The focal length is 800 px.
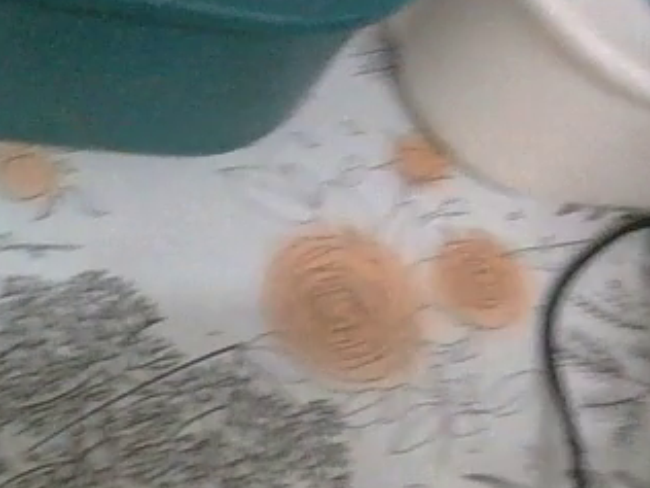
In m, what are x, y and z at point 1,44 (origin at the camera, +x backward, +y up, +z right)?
(-0.137, 0.033, -0.055)

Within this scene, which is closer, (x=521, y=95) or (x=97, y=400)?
(x=97, y=400)

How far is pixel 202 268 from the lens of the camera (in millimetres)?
183

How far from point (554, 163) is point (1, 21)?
0.447 feet

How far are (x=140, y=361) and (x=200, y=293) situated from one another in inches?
0.84

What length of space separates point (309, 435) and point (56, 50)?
93 millimetres

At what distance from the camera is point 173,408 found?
0.165 meters

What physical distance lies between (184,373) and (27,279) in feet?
0.124

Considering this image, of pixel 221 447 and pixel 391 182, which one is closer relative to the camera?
pixel 221 447

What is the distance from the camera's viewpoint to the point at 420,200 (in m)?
0.218

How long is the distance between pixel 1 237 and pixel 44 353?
27 mm

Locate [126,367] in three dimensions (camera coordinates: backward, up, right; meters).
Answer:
(-0.165, -0.026, -0.041)

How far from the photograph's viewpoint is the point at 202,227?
7.41 inches

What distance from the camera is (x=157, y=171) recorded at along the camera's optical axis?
7.51 inches

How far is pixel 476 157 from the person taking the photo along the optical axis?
21.6cm

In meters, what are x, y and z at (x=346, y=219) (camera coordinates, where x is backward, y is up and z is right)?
(-0.205, 0.006, 0.006)

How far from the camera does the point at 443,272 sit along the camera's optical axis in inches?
8.24

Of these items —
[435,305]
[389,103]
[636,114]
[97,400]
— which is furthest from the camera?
[389,103]

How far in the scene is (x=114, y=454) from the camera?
0.156m

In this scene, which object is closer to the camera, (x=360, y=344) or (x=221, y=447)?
(x=221, y=447)

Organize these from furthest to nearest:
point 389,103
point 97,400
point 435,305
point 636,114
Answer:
point 389,103, point 435,305, point 636,114, point 97,400

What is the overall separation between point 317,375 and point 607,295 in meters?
0.097

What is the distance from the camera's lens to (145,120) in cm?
16.7
